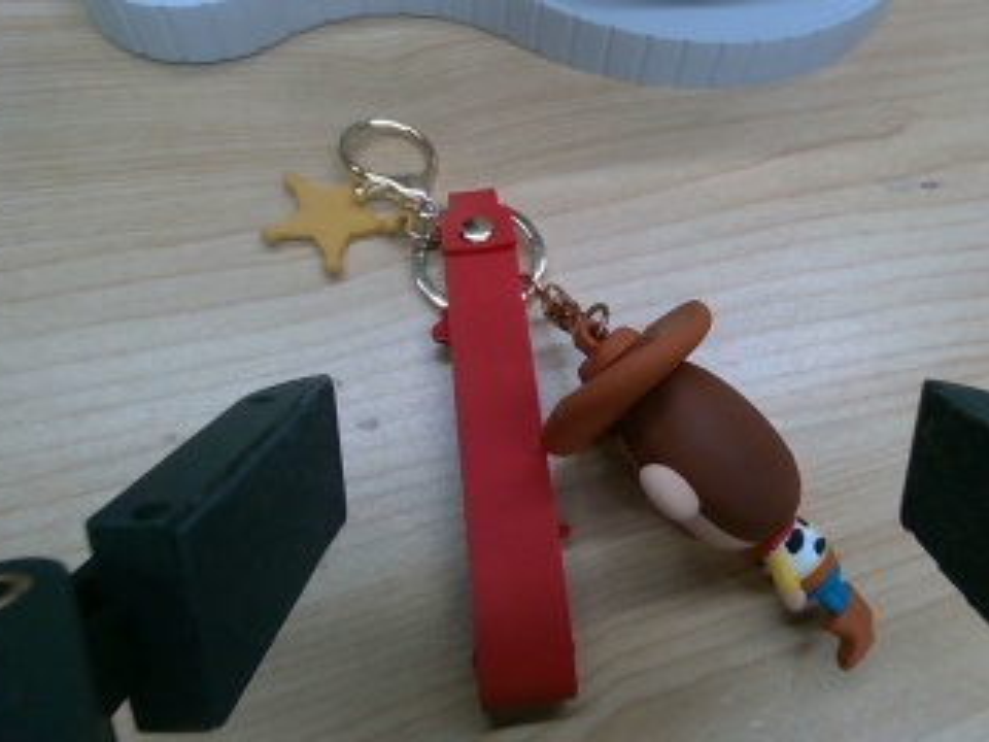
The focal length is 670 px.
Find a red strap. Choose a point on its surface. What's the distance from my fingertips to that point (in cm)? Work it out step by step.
Where the fingertips would meet: pixel (617, 416), depth ≈ 11.4 cm
Red strap: pixel (502, 465), depth ≈ 12.3 cm
Forward = object depth - fingertip depth = 12.3 - 11.4 = 0.9 cm
Right of the fingertips ≈ -2.0 cm
Down from the fingertips ≈ 1.0 cm
Straight-line distance = sqrt(forward^2 + right^2 + down^2) = sqrt(0.9^2 + (-2.0)^2 + 1.0^2) = 2.4 cm
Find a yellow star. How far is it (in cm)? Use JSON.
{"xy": [326, 217], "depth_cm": 15.4}
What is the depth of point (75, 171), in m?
0.15
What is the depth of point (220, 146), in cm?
16.3
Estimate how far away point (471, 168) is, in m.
0.17
